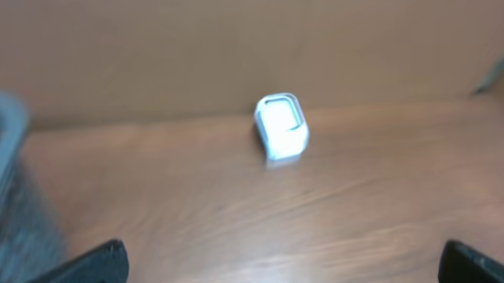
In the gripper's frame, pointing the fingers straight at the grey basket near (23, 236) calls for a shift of 290 mm left and 163 mm down.
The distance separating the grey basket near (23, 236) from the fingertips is 382 mm.
